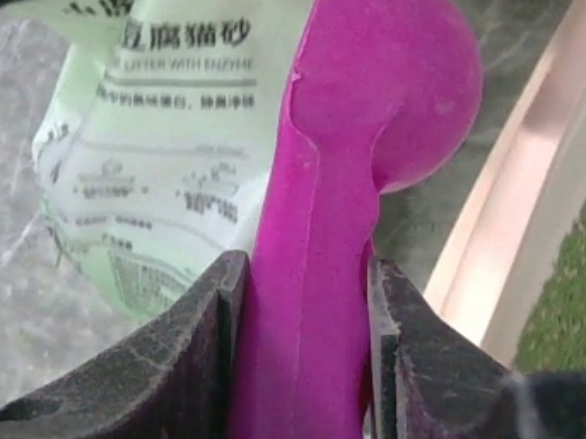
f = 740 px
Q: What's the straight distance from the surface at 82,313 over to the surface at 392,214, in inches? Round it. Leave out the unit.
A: 10
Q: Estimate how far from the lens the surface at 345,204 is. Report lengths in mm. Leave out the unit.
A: 136
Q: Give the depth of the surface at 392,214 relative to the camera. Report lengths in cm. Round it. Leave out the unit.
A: 41
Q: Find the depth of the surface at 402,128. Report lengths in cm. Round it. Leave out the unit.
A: 16
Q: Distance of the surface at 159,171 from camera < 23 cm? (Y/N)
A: N
